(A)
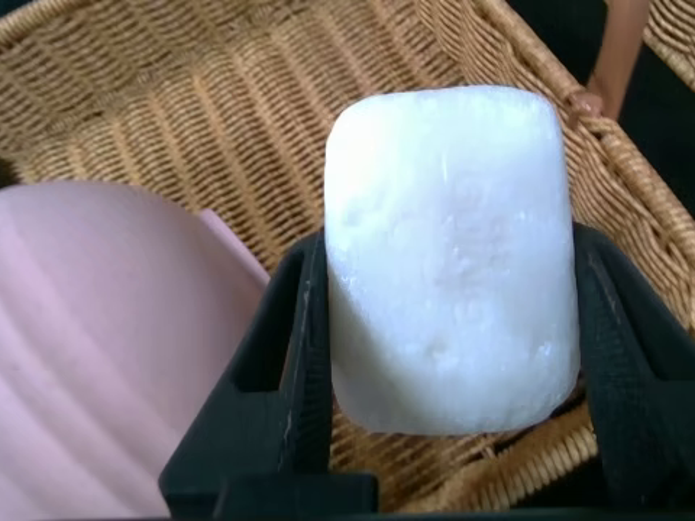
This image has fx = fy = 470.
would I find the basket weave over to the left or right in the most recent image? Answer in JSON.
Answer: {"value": "left"}
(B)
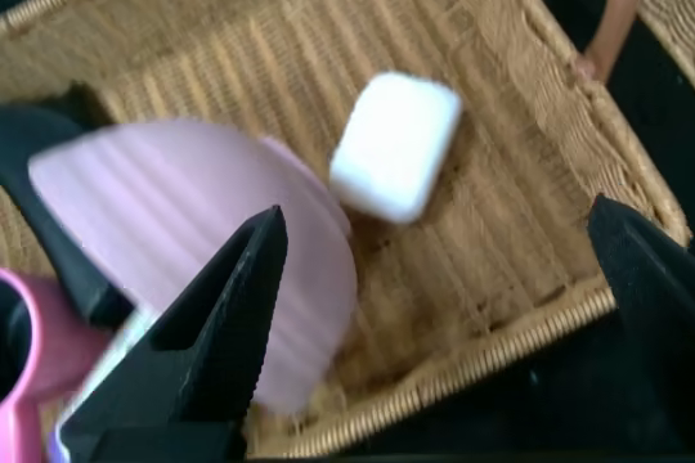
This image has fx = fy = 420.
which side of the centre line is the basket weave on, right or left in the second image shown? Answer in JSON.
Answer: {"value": "right"}
